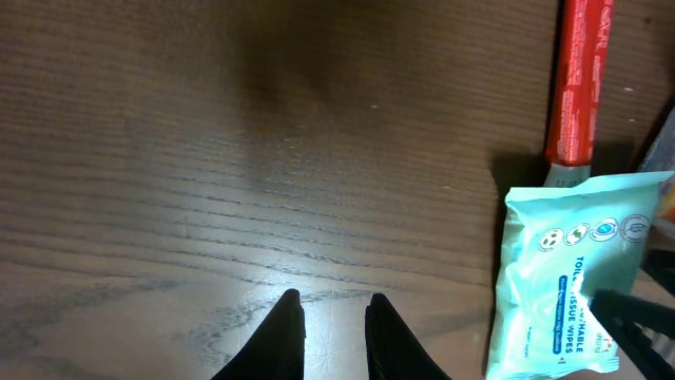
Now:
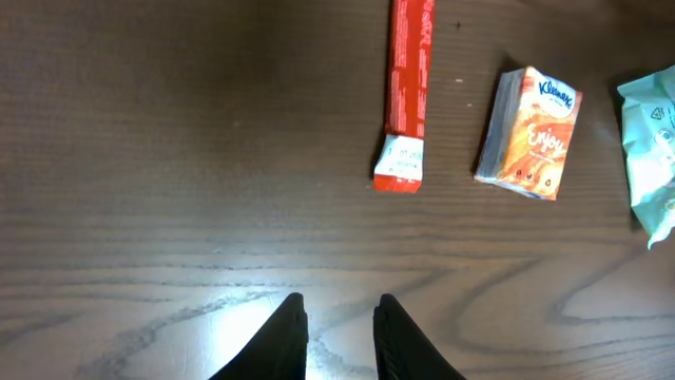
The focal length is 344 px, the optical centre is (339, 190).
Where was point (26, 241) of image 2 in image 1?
[145, 205]
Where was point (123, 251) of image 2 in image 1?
[237, 230]
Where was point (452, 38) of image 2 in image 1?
[636, 36]
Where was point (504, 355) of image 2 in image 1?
out of view
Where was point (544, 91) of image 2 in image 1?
out of view
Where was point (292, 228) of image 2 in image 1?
[411, 231]
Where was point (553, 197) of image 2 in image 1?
out of view
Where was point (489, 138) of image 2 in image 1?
[651, 164]
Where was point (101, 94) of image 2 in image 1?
[239, 55]
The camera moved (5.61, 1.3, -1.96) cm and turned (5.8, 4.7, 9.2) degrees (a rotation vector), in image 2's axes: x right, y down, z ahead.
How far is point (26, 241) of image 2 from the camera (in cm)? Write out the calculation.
Match in image 1: (145, 205)
Lens distortion: small
Without the rotation = (145, 205) rotated by (-5.8, -4.7, -9.2) degrees = (111, 277)
Disparity in x = 111 - 26 = 85 px
Pixels from centre = 111 - 339 = -228 px
Depth = (focal length * move right - pixels from centre * move ahead) / disparity = (344 * 5.61 - (-228) * (-1.96)) / 85 = (1929.84 - 446.88) / 85 = 1482.96 / 85 = 17.4 cm
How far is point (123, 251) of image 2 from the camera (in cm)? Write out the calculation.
Match in image 1: (237, 230)
Lens distortion: small
Without the rotation = (237, 230) rotated by (-5.8, -4.7, -9.2) degrees = (214, 286)
Disparity in x = 214 - 123 = 91 px
Pixels from centre = 214 - 339 = -125 px
Depth = (focal length * move right - pixels from centre * move ahead) / disparity = (344 * 5.61 - (-125) * (-1.96)) / 91 = (1929.84 - 245) / 91 = 1684.84 / 91 = 18.5 cm
